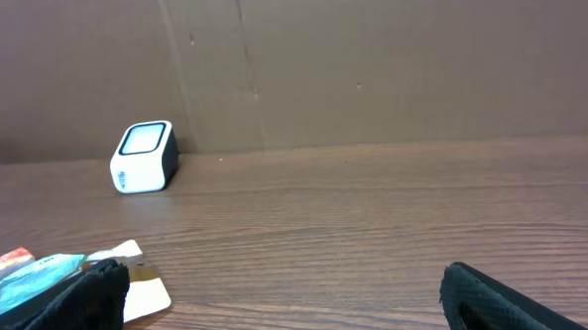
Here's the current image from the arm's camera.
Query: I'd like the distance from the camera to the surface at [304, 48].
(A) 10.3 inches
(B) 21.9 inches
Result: (B)
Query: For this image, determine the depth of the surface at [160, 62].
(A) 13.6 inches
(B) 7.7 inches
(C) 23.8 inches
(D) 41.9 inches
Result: (C)
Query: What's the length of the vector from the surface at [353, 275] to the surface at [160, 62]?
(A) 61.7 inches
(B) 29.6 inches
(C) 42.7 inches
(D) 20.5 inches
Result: (D)
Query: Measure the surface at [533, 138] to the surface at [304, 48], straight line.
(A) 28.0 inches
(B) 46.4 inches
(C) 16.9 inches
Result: (C)
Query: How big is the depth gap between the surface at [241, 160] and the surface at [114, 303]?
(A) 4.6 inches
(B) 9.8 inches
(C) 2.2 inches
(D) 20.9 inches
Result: (D)
